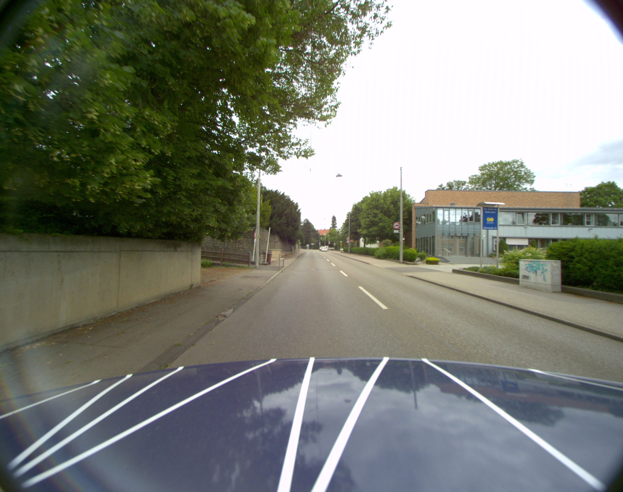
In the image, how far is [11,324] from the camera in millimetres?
2873

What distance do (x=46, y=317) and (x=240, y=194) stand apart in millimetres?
3959

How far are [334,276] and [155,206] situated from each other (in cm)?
894

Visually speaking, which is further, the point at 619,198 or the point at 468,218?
the point at 619,198

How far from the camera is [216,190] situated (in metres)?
4.38

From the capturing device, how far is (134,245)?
486 cm

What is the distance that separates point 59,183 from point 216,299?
16.2 feet

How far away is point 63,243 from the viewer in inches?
139

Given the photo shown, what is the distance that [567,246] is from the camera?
7.62 meters

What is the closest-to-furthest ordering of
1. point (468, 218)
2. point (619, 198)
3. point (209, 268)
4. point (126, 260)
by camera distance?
point (126, 260) < point (209, 268) < point (468, 218) < point (619, 198)

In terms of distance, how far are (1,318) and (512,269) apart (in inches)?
582

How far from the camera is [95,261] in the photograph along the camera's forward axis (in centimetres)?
397

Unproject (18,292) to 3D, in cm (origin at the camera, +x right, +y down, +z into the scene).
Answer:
(-395, 59, 294)

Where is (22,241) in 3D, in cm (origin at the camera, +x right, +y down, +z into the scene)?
(-401, -10, 302)

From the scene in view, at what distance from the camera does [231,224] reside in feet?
21.0

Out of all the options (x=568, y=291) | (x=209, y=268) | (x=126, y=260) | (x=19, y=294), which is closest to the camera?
(x=19, y=294)

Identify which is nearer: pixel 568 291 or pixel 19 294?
pixel 19 294

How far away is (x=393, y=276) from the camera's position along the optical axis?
12075mm

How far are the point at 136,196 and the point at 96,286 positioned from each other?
9.86 feet

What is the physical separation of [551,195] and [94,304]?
4554 centimetres

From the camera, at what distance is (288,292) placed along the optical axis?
816 cm

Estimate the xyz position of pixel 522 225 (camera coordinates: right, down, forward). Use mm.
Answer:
(23840, -2621, 24841)

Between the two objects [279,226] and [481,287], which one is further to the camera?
[279,226]
